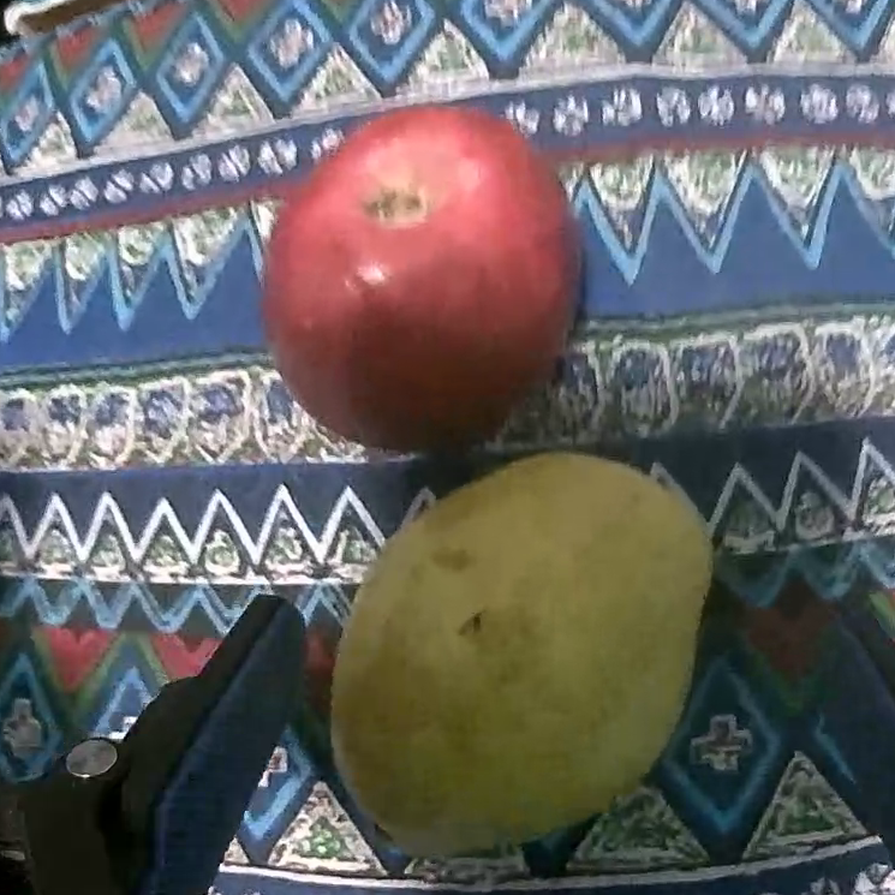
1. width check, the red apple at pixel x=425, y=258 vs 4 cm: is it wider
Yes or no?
yes
